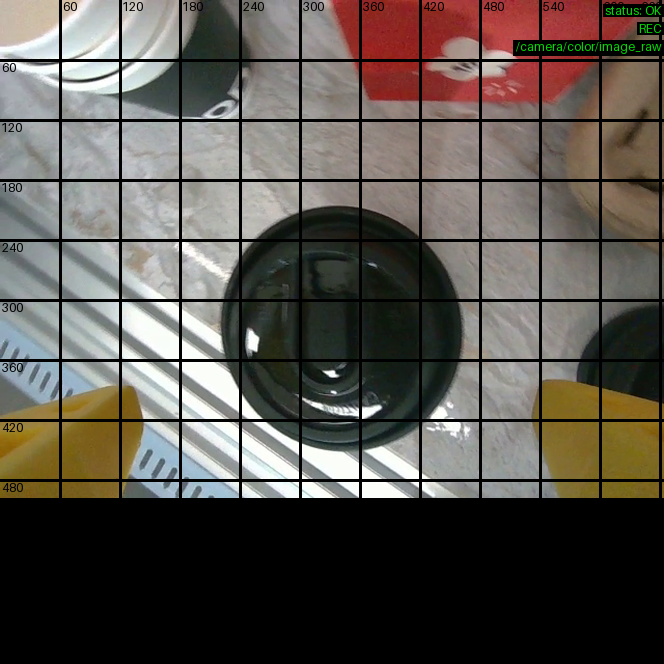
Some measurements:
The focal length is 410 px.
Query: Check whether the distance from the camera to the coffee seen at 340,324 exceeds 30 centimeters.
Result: no
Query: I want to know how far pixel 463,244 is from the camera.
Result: 24.2 centimeters
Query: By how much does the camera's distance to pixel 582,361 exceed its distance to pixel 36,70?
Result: 8.7 centimeters
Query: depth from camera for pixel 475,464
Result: 24.7 centimeters
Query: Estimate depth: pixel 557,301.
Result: 23.4 centimeters
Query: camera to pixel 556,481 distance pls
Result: 8.7 centimeters
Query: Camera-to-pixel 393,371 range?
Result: 13.3 centimeters
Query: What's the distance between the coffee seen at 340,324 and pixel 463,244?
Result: 13.5 centimeters
